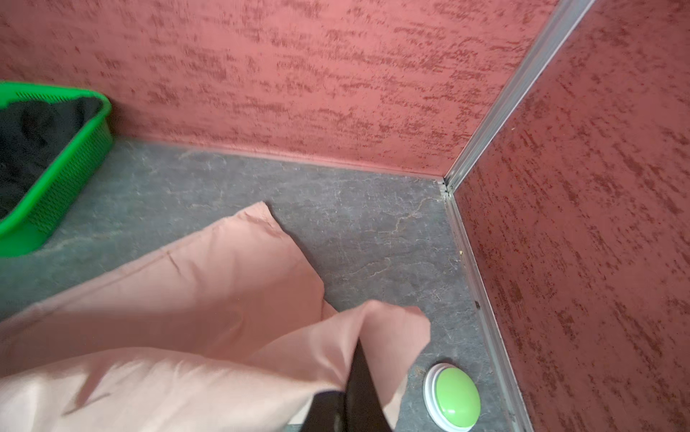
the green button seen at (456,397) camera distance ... 37.0 cm.
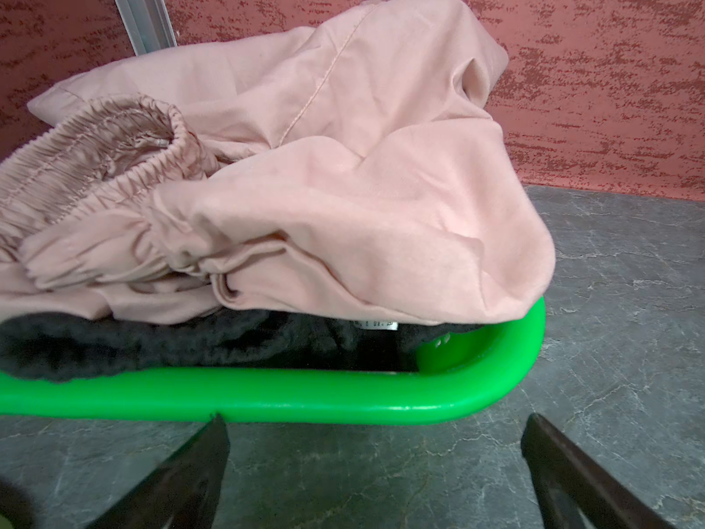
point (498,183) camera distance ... 13.8 cm.
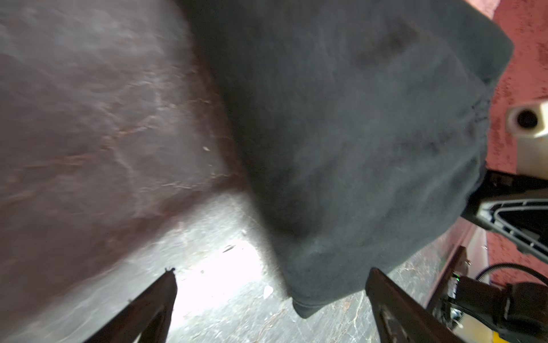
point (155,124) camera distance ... 11.8 cm.
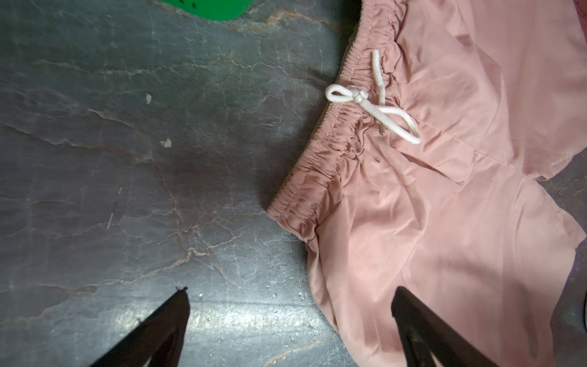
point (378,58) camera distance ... 16.9 cm.
